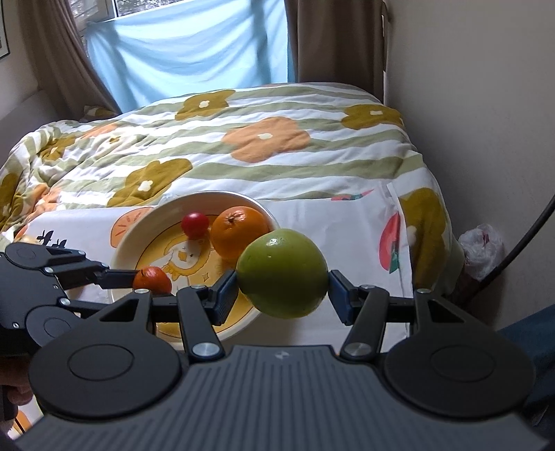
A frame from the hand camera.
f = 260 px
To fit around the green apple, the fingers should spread 0.045m.
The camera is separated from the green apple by 0.121m.
